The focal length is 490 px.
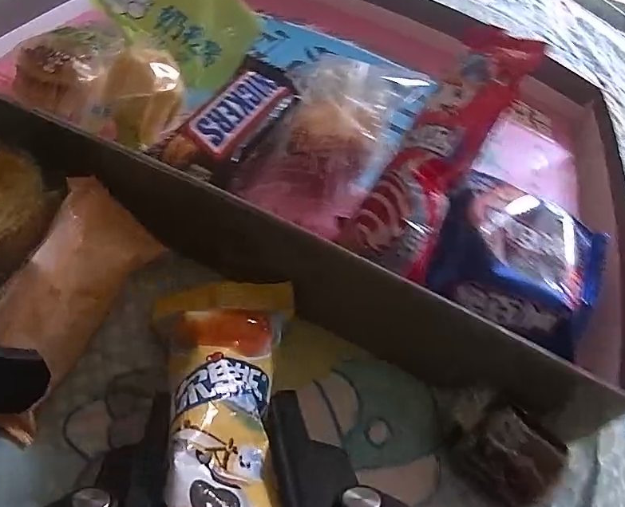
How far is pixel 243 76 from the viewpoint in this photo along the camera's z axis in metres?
0.187

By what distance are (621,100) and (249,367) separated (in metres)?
0.414

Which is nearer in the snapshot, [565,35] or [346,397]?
[346,397]

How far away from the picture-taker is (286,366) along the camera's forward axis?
139 millimetres

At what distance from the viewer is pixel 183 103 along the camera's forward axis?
0.562 ft

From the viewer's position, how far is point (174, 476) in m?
0.079

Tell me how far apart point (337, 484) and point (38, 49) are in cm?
18.8

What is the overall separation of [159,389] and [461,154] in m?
0.118

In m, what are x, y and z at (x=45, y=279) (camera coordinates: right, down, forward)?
(-0.070, 0.006, 0.116)

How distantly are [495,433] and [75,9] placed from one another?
0.934ft

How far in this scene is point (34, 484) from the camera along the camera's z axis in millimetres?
99

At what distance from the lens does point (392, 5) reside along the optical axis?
0.938ft

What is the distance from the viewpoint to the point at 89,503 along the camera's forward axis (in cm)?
6.9

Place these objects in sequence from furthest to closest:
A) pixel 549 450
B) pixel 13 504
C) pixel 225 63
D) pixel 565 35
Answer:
pixel 565 35 > pixel 225 63 > pixel 549 450 > pixel 13 504

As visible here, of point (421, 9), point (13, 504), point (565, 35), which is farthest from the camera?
point (565, 35)

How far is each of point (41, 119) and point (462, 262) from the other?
13.9cm

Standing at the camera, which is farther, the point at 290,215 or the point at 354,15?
the point at 354,15

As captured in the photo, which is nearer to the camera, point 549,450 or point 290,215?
point 549,450

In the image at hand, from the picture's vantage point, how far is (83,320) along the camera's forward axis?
0.406ft

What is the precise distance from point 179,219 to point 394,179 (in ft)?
0.215

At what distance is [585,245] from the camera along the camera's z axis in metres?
0.166

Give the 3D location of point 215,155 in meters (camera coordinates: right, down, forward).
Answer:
(-0.031, -0.033, 0.158)

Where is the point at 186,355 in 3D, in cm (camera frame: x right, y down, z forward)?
(-2.8, 2.3, 10.7)
